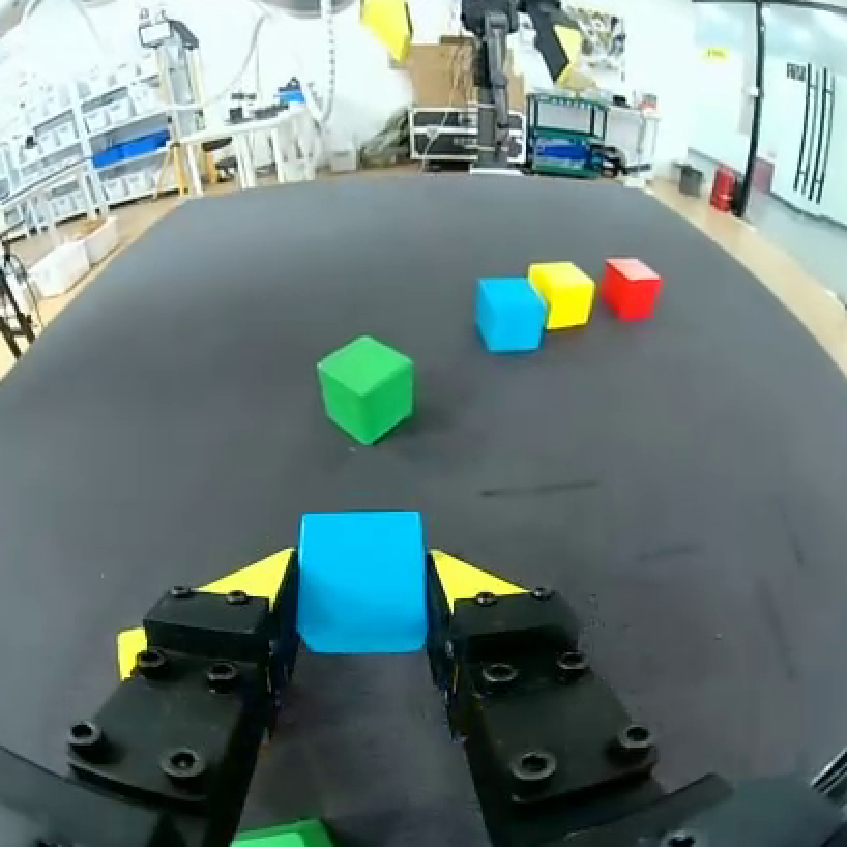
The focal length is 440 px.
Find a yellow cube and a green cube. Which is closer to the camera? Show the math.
Yellow cube: pixel (564, 286), depth ≈ 23.0 cm
Green cube: pixel (367, 380), depth ≈ 17.6 cm
Comparison: 17.6 < 23.0
Answer: green cube
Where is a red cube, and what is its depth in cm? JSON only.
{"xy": [628, 288], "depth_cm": 23.8}
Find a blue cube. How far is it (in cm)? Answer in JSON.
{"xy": [510, 307], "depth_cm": 21.6}
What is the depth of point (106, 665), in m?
0.114
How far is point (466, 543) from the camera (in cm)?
15.1
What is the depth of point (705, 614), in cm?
11.3
